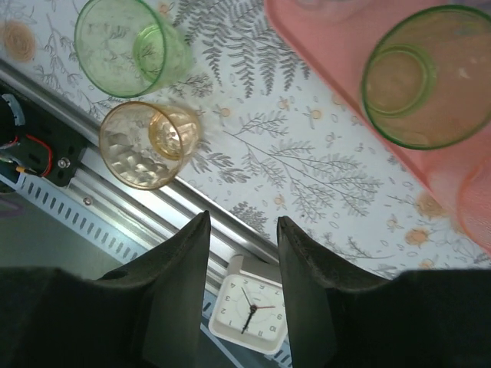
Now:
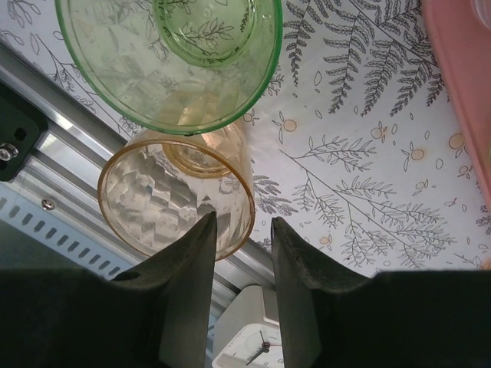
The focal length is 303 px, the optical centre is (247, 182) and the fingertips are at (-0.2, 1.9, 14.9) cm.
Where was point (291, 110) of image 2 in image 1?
[222, 101]
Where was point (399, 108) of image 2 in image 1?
[289, 85]
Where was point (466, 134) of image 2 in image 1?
[336, 93]
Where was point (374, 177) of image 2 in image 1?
[294, 138]
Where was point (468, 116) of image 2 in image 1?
[334, 79]
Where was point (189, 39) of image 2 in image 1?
[155, 72]
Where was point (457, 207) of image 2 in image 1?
[366, 151]
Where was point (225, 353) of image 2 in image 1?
[221, 321]
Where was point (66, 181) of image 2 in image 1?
[97, 182]
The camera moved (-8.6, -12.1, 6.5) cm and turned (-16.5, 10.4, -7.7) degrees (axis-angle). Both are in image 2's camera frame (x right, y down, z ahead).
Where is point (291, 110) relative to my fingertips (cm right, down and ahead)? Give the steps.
In image 1: (222, 101)
Lens distortion: small
Corrected for the turn = (222, 101) rotated by (16.5, -10.4, 7.7) degrees = (177, -15)
Shift in y = -15 − 110 = -125 px
Pixels from centre = -15 − 182 = -197 px
Depth = (focal length × move down − pixels from centre × move ahead) / shift = (303 × (-12.1) − (-197) × 6.5) / (-125) = (-3666.3 − (-1280.5)) / (-125) = -2385.8 / (-125) = 19.1 cm
Right of the camera = (x − centre x) × depth / focal length = (291 − 247) × 19.1 / 303 = 2.8 cm
Down from the camera = (y − centre y) × depth / focal length = (110 − 182) × 19.1 / 303 = -4.5 cm
From the fingertips = (right, down, depth) − fingertips = (2.8, -4.5, 19.1) − (-0.2, 1.9, 14.9) = (3.0, -6.4, 4.2) cm
If I closed now, would that point be between the fingertips? no
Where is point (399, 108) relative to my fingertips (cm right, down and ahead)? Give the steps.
In image 1: (289, 85)
Lens distortion: small
Corrected for the turn = (289, 85) rotated by (16.5, -10.4, 7.7) degrees = (256, -18)
Shift in x = 256 − 399 = -143 px
Pixels from centre = 256 − 247 = 9 px
Depth = (focal length × move right − pixels from centre × move ahead) / shift = (303 × (-8.6) − 9 × 6.5) / (-143) = (-2605.8 − 58.5) / (-143) = -2664.3 / (-143) = 18.6 cm
Right of the camera = (x − centre x) × depth / focal length = (399 − 247) × 18.6 / 303 = 9.3 cm
Down from the camera = (y − centre y) × depth / focal length = (108 − 182) × 18.6 / 303 = -4.5 cm
From the fingertips = (right, down, depth) − fingertips = (9.3, -4.5, 18.6) − (-0.2, 1.9, 14.9) = (9.5, -6.4, 3.7) cm
If I closed now, would that point be between the fingertips? no
